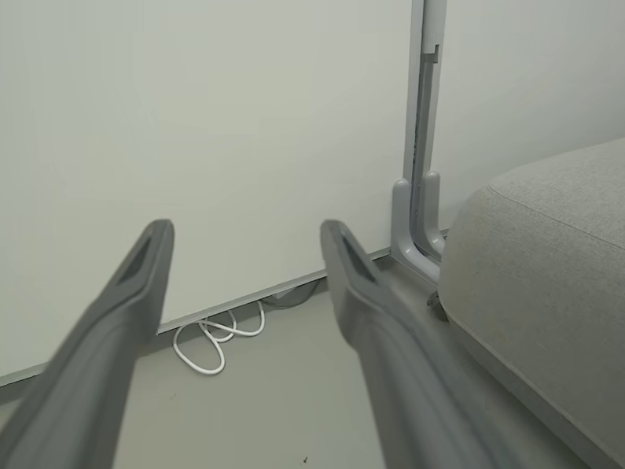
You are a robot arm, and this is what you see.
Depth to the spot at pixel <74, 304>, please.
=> Depth: 62.5 cm.
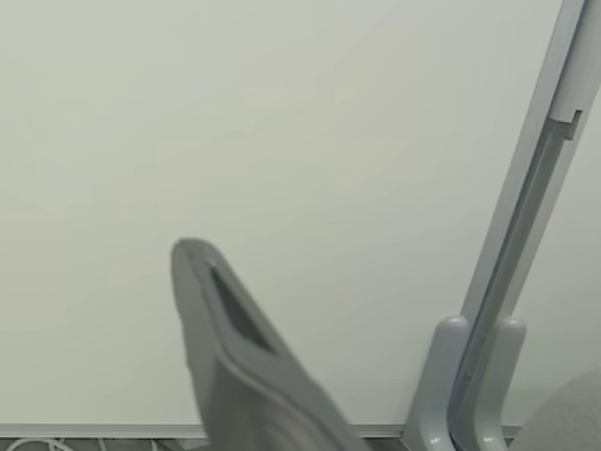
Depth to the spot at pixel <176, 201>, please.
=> Depth: 73.2 cm.
